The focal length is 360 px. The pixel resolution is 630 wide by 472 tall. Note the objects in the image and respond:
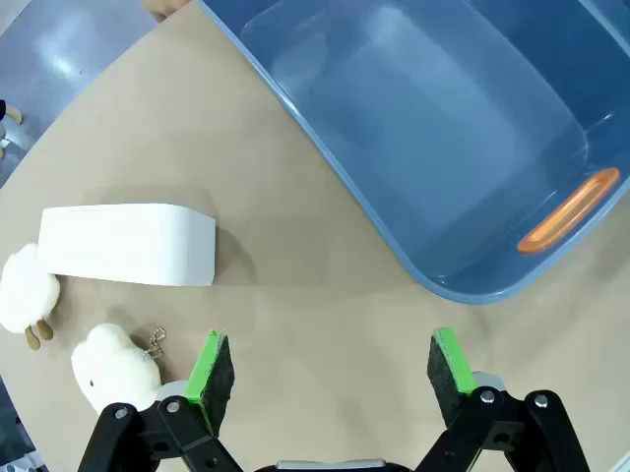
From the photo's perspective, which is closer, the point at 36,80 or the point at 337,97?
the point at 337,97

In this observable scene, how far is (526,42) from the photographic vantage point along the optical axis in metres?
0.210

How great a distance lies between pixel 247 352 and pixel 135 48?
308 mm

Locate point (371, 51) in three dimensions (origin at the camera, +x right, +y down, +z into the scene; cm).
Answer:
(4.4, -14.6, 24.5)

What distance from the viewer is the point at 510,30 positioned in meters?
0.215

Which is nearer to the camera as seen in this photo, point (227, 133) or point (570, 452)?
point (570, 452)

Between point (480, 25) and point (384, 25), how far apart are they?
8.1 cm

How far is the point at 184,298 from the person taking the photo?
254 millimetres

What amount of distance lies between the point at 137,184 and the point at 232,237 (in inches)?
4.01

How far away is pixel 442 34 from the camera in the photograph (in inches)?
9.34

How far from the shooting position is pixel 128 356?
22.1cm

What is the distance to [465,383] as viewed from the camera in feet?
0.319

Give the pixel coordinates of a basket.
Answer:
(434, 280)

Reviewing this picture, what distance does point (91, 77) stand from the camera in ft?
4.035

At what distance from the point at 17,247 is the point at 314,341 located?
13.11 inches

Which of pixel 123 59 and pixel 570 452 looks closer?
pixel 570 452

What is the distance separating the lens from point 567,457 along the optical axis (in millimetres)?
61

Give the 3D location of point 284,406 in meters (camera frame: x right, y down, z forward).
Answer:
(-0.021, 0.117, 0.234)
